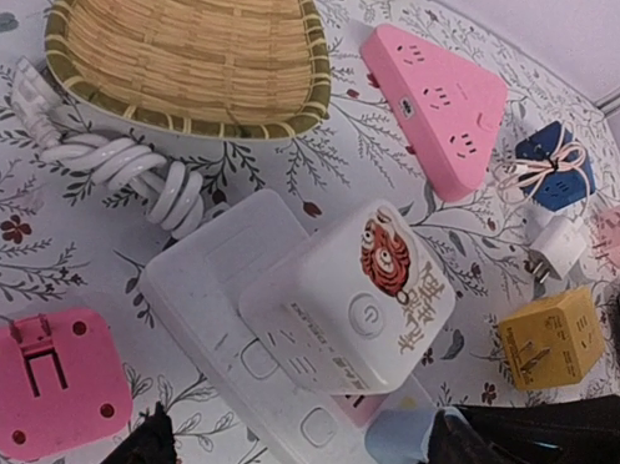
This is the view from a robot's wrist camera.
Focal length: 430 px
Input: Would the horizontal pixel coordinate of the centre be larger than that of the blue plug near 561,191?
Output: No
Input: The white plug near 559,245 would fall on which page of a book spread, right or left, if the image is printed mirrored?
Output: Left
